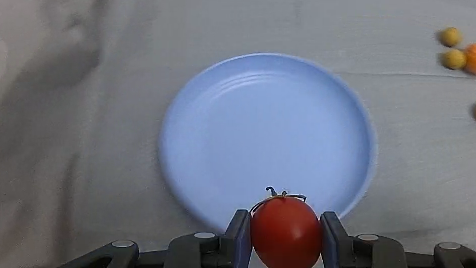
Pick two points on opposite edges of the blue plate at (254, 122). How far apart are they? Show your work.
Real size: about 20.0 cm
Edges: (159, 151), (372, 126)
Size in the image = sqrt((372 - 159)^2 + (151 - 126)^2) = 214 px
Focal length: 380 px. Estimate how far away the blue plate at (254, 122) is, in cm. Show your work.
Depth = focal length * real size / size in the image = 380 * 20.0 / 214 = 35.5 cm
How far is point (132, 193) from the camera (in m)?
0.324
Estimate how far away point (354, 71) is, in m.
0.422
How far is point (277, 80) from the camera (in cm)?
39.1
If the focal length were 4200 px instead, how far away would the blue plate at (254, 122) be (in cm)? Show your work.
Depth = focal length * real size / size in the image = 4200 * 20.0 / 214 = 392.5 cm
